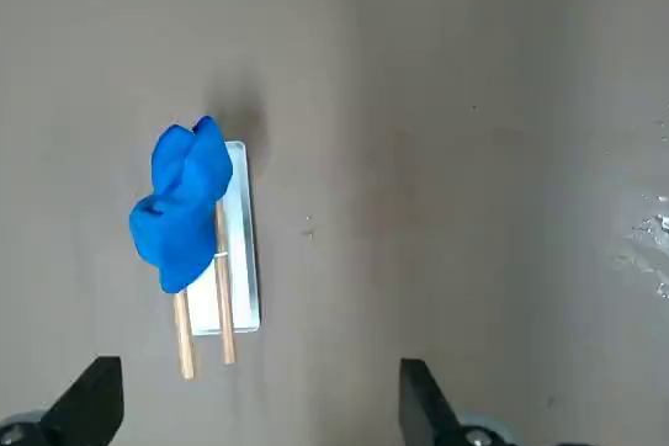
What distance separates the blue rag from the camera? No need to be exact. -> approximately 0.43 m
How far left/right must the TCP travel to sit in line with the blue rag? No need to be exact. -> 0.10 m to the left
